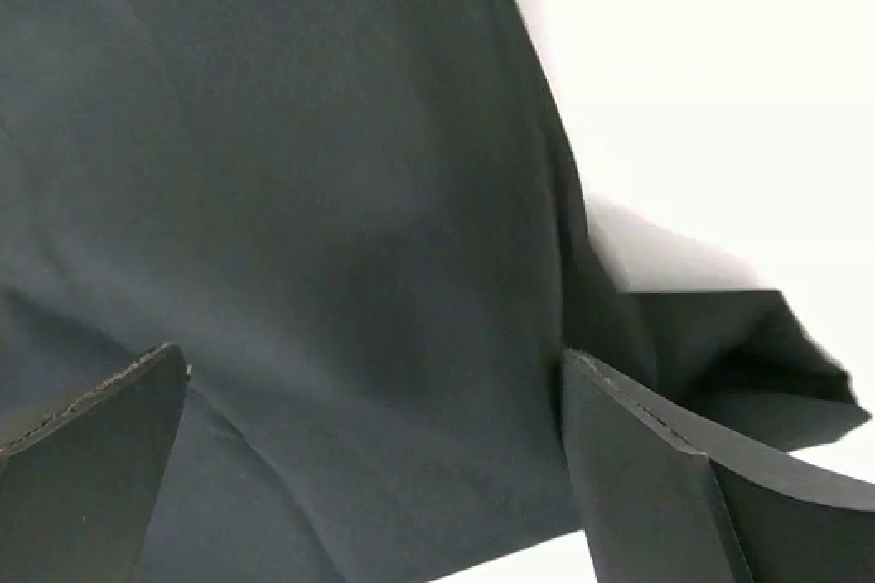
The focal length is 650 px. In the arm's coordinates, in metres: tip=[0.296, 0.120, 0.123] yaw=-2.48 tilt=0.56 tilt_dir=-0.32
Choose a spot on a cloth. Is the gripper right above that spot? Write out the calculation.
Cloth: at (242, 126)
Going straight down, the gripper lands at: (431, 278)
Error right in the image ≈ -0.063 m
Error up in the image ≈ 0.041 m
Image right, in the arm's axes = (cos(yaw), sin(yaw)) = (cos(-2.48), sin(-2.48)) = (-0.789, -0.614)
Image up, in the arm's axes = (-sin(yaw), cos(yaw)) = (0.614, -0.789)
Move = error right × image right + error up × image up = -0.063 × (-0.789, -0.614) + 0.041 × (0.614, -0.789) = (0.075, 0.006) m
Target = tip + move = (0.296, 0.120) + (0.075, 0.006) = (0.371, 0.126) m
Distance to move = √(0.075² + 0.006²) = 0.075 m
Lined up (within 0.02 m)? 0.075 ≥ 0.02, so no
